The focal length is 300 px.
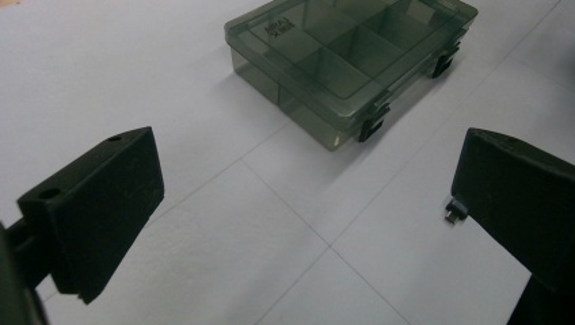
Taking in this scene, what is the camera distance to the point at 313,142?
0.789 ft

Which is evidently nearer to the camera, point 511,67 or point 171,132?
point 171,132

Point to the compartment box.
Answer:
(353, 57)

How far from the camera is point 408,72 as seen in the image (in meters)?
0.23

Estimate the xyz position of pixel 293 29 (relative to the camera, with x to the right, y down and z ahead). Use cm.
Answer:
(0.5, -11.3, 24.7)

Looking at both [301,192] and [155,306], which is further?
[301,192]

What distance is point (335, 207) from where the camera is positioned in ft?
0.69

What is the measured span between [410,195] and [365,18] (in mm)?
166

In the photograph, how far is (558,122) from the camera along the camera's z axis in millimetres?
275

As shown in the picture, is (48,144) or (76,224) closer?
(76,224)

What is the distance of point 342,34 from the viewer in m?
0.25

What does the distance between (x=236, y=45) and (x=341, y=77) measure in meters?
0.09

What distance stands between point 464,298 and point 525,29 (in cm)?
34.5

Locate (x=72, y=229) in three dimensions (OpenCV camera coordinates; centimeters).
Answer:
(-4.3, 1.3, 5.8)

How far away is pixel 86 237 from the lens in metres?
0.06

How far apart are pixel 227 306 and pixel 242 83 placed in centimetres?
18.5

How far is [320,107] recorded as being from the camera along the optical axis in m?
0.20

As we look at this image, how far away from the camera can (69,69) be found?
0.857 feet
